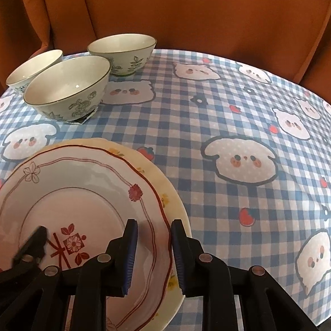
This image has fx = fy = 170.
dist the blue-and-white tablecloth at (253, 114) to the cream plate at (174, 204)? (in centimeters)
24.9
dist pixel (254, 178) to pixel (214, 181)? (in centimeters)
6.0
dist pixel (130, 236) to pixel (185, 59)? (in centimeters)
41.0
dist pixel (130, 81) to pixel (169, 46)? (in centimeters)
19.6
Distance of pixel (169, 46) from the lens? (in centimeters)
38.0
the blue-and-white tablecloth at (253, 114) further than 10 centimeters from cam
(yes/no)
Yes
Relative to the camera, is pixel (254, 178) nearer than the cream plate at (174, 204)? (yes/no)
No
